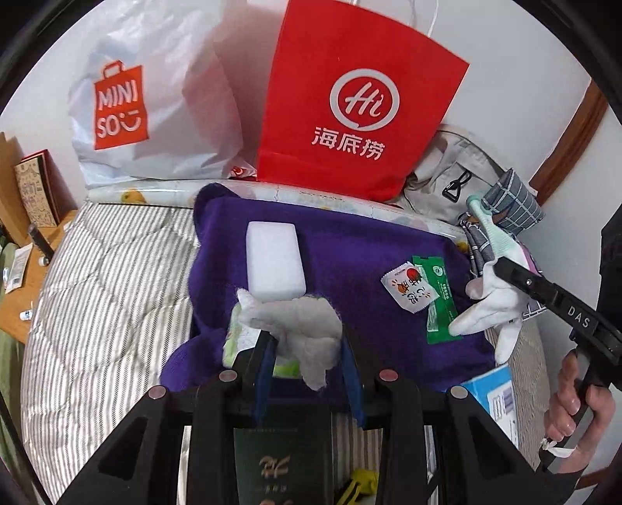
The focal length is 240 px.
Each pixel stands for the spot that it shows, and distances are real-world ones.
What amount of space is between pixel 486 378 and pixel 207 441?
26.2 centimetres

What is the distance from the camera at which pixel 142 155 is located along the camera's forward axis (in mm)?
199

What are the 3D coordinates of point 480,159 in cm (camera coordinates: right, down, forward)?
(28.3, -18.0, 28.4)

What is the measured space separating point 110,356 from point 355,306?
0.262m

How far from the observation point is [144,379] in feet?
0.533

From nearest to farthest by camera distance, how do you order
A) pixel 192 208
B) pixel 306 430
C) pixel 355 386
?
pixel 355 386, pixel 306 430, pixel 192 208

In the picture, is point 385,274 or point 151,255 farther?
point 385,274

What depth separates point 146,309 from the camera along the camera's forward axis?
0.197m

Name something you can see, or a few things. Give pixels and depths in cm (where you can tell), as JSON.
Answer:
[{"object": "red paper bag", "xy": [362, 101], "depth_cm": 22.5}, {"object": "green sachet", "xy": [441, 307], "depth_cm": 26.8}, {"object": "white plastic shopping bag", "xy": [156, 97], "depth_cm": 15.0}, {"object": "blue box", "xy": [498, 392]}, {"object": "white sponge block", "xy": [274, 264], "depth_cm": 21.9}, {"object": "grey fluffy cloth", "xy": [311, 323], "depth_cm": 11.6}]

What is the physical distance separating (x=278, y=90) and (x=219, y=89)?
68 millimetres

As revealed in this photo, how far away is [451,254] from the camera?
0.311m

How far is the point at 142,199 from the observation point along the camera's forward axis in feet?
0.780

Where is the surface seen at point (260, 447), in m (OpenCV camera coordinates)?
(-0.029, 0.109, 0.114)

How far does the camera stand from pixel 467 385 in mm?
183

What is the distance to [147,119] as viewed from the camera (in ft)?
0.543

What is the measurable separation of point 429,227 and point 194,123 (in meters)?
0.336

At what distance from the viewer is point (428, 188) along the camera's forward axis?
1.164ft

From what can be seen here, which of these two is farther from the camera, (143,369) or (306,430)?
(143,369)
